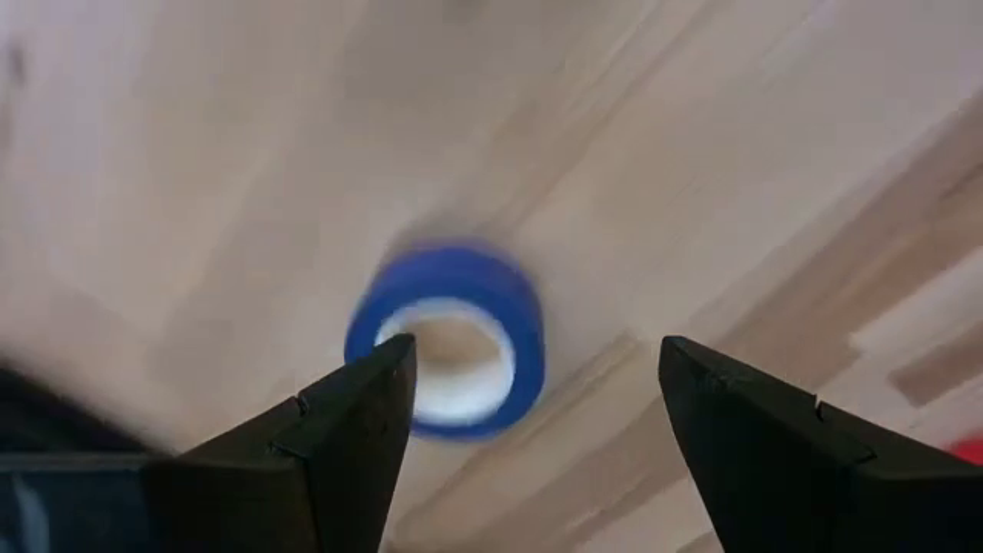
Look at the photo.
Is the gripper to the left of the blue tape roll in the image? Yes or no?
no

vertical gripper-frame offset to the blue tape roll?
Moving 0.7 cm up aligns it.

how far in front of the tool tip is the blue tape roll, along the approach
Close to 4.0 cm.

